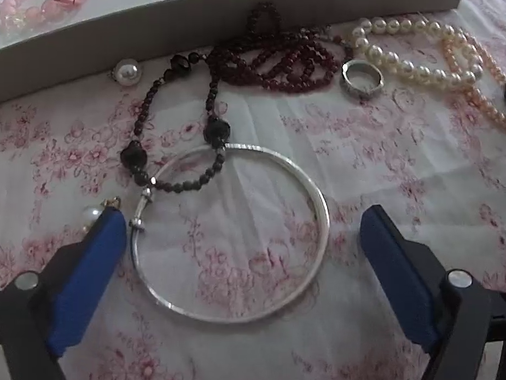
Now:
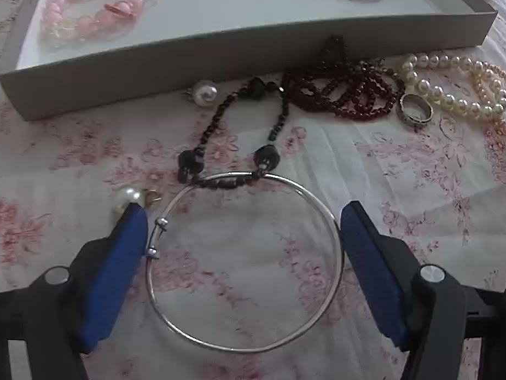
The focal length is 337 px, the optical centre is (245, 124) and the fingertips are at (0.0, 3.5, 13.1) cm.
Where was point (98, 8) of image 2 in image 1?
out of view
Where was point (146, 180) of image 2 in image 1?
[66, 161]
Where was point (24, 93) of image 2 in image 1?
out of view
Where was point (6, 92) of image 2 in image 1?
out of view
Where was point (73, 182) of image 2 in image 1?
[7, 165]
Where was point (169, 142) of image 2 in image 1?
[91, 123]
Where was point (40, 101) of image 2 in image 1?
out of view
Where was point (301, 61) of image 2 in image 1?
[234, 33]
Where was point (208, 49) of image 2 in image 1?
[134, 26]
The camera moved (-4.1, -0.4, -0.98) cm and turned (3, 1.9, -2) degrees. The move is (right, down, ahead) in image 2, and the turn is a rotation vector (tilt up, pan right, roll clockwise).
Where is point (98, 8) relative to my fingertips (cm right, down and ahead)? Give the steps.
Match in image 1: out of view, so can't triangulate
Depth ≈ 21.3 cm
Right of the camera ≈ -10.5 cm
Down from the camera ≈ -8.3 cm
From the fingertips = (right, down, depth) − fingertips = (-10.5, -8.3, 21.3) − (0.0, 3.5, 13.1) = (-10.5, -11.8, 8.2) cm
Between the fingers? no
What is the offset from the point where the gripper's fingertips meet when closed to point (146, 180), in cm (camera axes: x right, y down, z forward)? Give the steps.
Match in image 1: (66, 161)
Lens distortion: too large to triangulate
Depth ≈ 13.8 cm
Right of the camera ≈ -4.2 cm
Down from the camera ≈ 2.4 cm
From the fingertips = (right, down, depth) − fingertips = (-4.2, 2.4, 13.8) − (0.0, 3.5, 13.1) = (-4.2, -1.1, 0.7) cm
Between the fingers? maybe
